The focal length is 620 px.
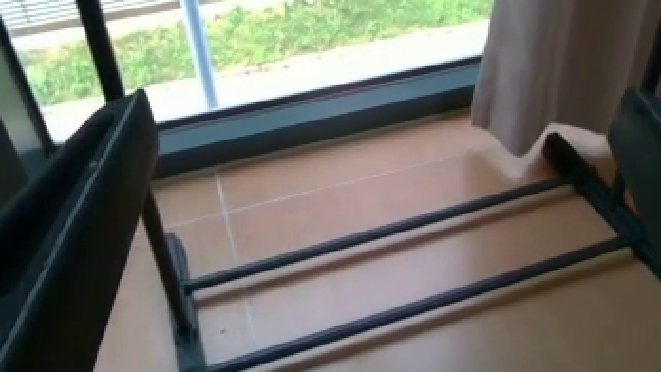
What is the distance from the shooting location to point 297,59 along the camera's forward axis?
4.516ft

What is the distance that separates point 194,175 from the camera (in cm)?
117.2

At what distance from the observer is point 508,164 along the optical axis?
1.09 m

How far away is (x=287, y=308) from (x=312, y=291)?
0.04m

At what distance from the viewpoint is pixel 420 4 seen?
136.1 centimetres

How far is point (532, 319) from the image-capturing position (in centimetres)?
85.4

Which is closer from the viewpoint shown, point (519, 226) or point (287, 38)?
point (519, 226)

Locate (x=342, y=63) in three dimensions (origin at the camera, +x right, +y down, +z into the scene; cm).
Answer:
(2.8, -27.8, 138.4)

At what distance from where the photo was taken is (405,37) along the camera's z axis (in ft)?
4.57

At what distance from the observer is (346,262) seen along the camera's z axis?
948 millimetres

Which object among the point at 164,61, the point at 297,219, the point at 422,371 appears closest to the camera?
the point at 422,371

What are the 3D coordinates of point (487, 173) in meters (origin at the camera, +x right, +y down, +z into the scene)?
(0.272, -0.023, 1.068)

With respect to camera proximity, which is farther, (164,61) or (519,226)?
(164,61)

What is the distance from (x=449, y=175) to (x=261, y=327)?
41.5 centimetres

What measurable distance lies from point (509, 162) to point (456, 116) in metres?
0.19

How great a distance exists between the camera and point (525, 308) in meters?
0.87

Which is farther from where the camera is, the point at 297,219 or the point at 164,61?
the point at 164,61

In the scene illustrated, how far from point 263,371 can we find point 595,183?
617 mm

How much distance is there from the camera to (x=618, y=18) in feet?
3.25

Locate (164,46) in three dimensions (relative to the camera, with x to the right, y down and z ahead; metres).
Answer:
(-0.358, -0.303, 1.323)

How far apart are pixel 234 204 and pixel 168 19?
1.573ft

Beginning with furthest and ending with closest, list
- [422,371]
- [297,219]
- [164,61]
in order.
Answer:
[164,61], [297,219], [422,371]

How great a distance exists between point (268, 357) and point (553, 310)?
1.291 feet
